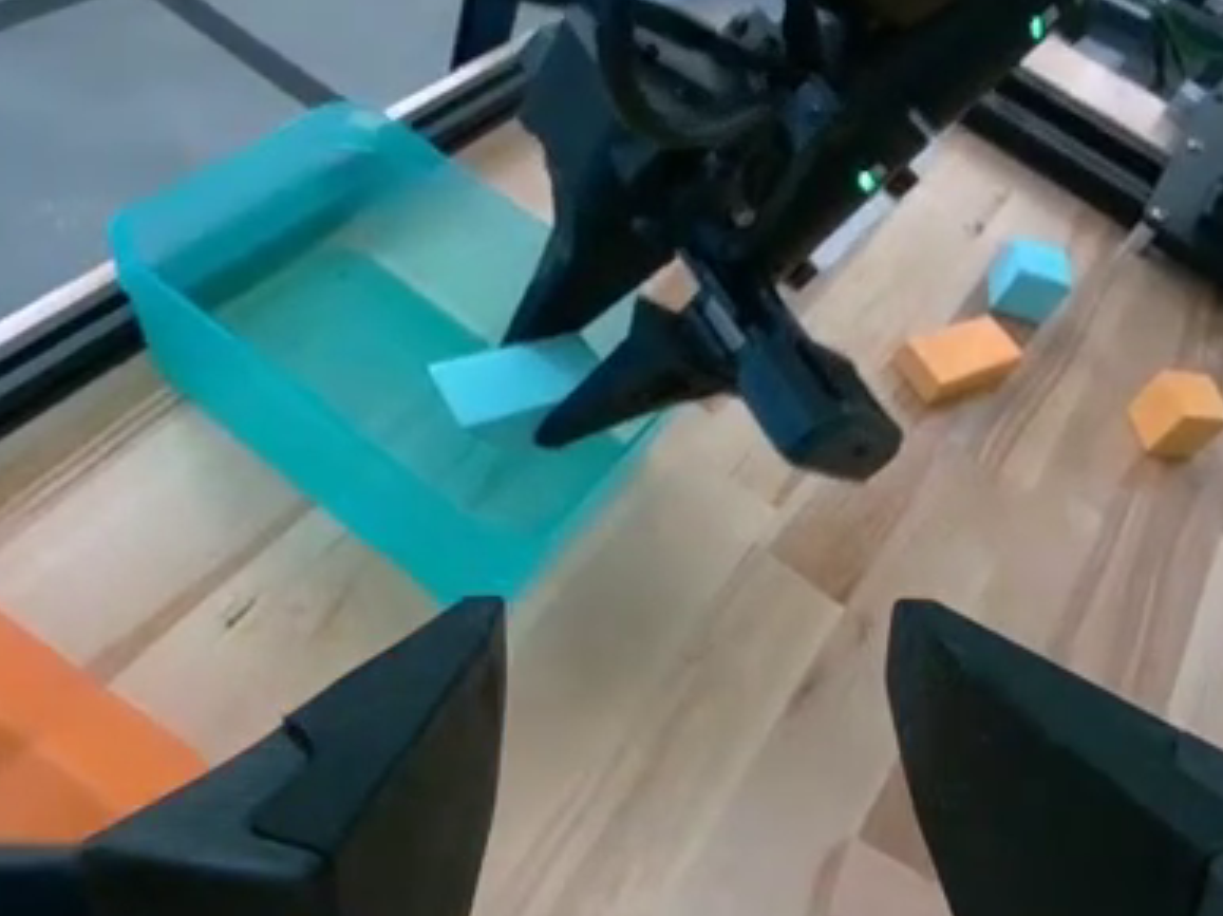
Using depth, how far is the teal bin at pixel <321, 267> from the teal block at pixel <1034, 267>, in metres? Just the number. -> 0.349
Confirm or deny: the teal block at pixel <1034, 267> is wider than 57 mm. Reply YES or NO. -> NO
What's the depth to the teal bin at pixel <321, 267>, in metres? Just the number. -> 0.433
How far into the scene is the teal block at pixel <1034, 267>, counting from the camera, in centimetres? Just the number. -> 52.3
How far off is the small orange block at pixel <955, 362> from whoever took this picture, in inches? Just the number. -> 19.1
